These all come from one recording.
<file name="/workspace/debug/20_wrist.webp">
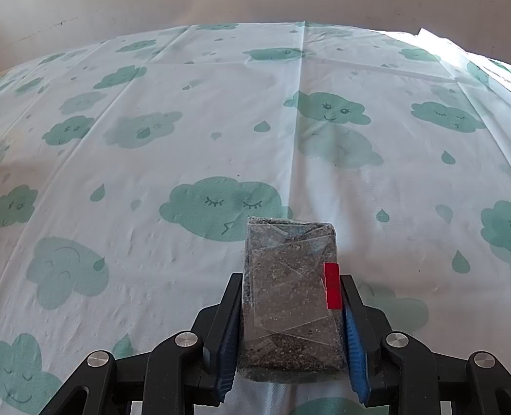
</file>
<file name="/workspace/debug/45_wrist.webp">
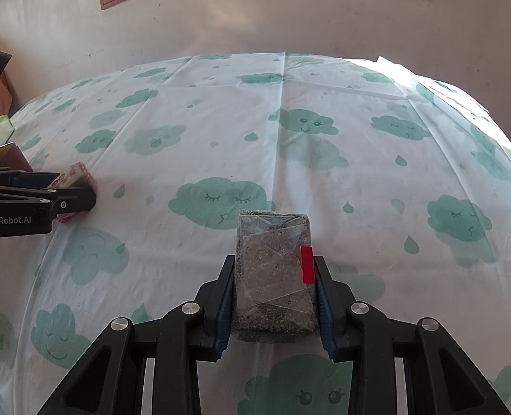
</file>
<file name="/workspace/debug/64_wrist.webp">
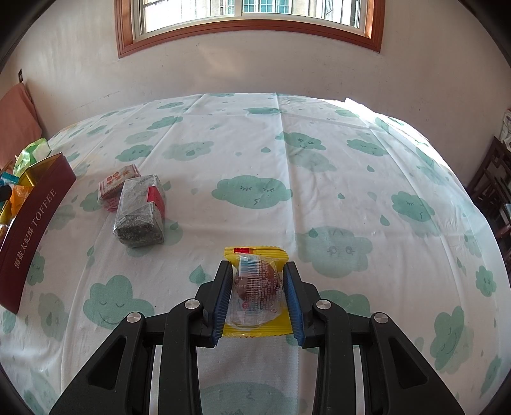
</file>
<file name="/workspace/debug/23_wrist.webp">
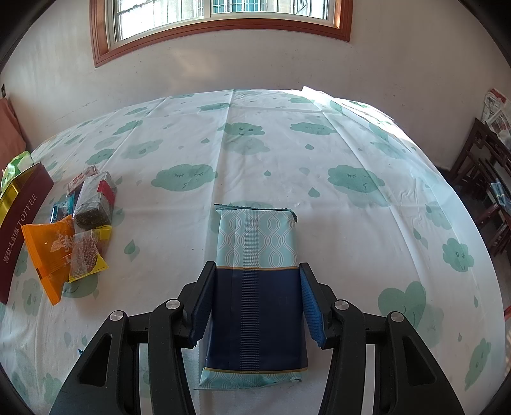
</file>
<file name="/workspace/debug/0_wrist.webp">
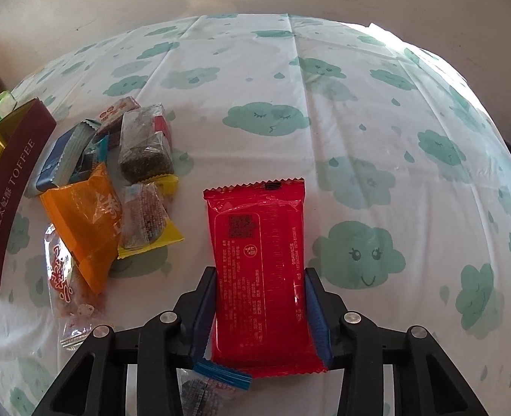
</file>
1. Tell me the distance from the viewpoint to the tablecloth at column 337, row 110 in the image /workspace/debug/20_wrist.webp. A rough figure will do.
22 centimetres
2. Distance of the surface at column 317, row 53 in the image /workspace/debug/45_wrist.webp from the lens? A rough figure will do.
85 centimetres
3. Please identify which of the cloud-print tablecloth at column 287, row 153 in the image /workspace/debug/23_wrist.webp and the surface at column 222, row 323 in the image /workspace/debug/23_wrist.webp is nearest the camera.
the surface at column 222, row 323 in the image /workspace/debug/23_wrist.webp
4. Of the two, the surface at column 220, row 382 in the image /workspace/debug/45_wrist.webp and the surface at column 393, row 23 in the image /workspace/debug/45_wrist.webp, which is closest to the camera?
the surface at column 220, row 382 in the image /workspace/debug/45_wrist.webp
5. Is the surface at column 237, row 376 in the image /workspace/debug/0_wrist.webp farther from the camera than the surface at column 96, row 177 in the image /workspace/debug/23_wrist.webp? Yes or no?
no
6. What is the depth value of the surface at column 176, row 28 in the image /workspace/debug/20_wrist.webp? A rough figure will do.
41 centimetres
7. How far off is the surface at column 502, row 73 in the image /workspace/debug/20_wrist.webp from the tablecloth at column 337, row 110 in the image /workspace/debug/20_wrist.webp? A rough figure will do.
31 centimetres
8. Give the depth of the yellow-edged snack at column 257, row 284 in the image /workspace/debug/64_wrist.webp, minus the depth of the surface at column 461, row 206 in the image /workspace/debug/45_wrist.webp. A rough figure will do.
-4 centimetres
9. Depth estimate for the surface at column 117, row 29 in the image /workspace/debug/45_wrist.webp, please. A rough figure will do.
84 centimetres
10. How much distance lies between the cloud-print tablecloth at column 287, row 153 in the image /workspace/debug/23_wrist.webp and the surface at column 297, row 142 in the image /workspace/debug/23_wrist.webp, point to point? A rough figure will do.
3 centimetres
